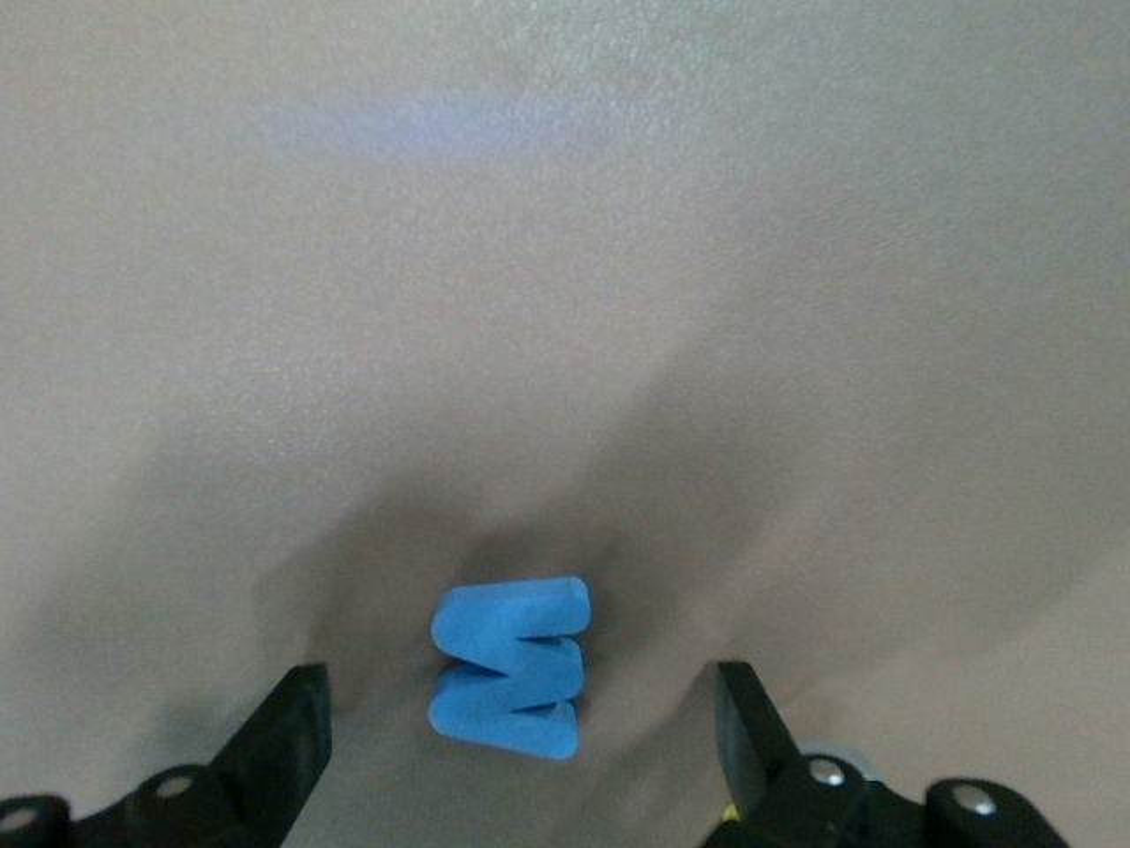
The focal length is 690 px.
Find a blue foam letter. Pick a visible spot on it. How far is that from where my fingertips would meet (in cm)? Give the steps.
Where the fingertips would meet: pixel (523, 675), depth ≈ 16.4 cm
Blue foam letter: pixel (504, 698), depth ≈ 13.8 cm
Ahead = object depth − fingertip depth = 13.8 − 16.4 = -2.6 cm
Right of the fingertips ≈ -0.2 cm
Down from the fingertips ≈ -0.5 cm
Distance = √(ahead² + right² + down²) = √((-2.6)² + (-0.2)² + (-0.5)²) = 2.7 cm
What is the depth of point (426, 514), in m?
0.138
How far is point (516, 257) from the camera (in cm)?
12.7
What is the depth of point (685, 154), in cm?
12.3
